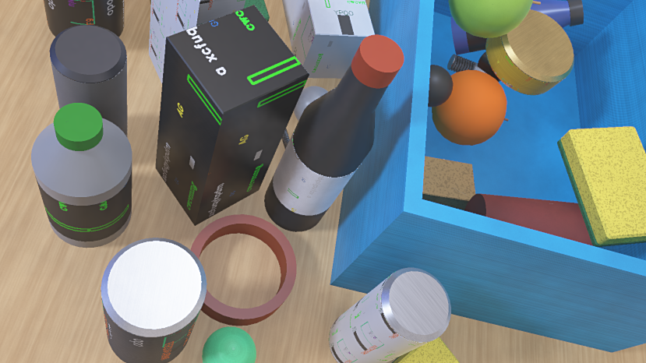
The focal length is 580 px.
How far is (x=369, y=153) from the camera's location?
52.4 centimetres

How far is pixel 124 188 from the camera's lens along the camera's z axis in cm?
43.7

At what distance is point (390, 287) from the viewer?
0.41m

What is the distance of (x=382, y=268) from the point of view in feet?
1.60

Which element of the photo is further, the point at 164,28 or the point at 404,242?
the point at 164,28

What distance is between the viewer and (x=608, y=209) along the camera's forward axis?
1.661 feet

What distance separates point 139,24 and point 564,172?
504 millimetres

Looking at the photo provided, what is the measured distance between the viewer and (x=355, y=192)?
0.54 metres

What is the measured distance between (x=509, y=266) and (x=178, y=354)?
26.9 cm

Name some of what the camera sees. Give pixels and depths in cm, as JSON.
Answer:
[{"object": "ball", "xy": [229, 351], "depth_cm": 44.6}, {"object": "can", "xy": [390, 321], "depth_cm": 39.9}]

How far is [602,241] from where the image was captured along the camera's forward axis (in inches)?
19.82

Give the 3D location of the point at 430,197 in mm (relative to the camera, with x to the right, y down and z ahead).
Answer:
(104, 15, 565)

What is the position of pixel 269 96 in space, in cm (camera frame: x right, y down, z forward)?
(-3.6, -5.7, 39.1)

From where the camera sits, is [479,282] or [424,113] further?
[479,282]

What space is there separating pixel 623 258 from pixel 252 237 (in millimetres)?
305

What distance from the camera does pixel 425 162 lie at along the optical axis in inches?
22.64

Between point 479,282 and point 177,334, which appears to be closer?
point 177,334

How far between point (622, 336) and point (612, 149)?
0.17m
